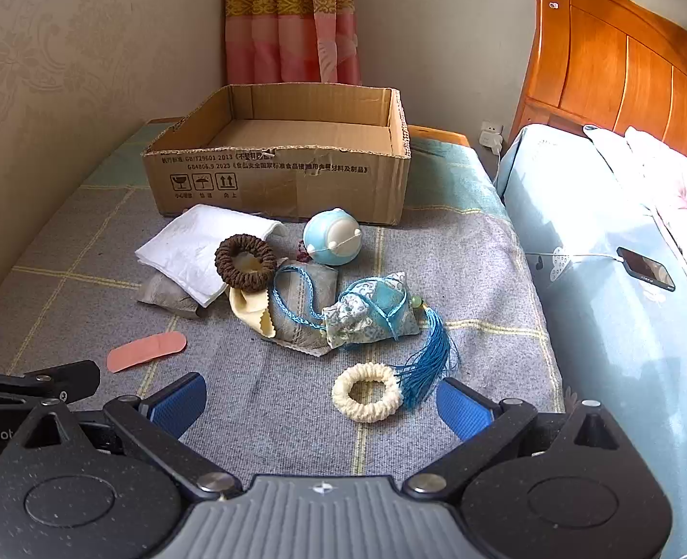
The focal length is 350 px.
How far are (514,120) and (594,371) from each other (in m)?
0.93

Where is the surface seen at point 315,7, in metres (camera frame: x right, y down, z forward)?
(-0.058, -0.675, 0.700)

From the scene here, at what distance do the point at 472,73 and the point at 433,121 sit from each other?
0.838ft

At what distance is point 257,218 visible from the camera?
0.956 ft

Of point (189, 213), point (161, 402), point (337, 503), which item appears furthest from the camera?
point (189, 213)

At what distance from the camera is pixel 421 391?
8.69 inches

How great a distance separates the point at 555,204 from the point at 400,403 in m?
0.81

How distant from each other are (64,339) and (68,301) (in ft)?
0.15

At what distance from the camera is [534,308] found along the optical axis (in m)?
0.29

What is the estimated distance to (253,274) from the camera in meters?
0.25

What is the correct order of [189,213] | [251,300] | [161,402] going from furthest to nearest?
[189,213]
[251,300]
[161,402]

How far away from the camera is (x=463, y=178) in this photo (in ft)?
1.40

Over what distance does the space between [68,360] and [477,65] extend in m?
1.39

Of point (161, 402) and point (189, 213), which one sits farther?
point (189, 213)

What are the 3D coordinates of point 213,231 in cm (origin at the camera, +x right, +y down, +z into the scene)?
(-11.0, -4.2, 29.0)

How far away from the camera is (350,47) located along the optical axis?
88.7cm

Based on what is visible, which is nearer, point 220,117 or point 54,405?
point 54,405

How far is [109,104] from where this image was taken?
0.43 meters

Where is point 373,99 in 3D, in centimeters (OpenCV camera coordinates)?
(4.7, -26.1, 47.2)

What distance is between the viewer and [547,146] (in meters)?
0.88

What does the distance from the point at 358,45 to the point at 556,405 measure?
1.25 metres

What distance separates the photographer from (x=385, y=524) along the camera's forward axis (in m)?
0.04

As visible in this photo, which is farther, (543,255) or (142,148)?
(543,255)
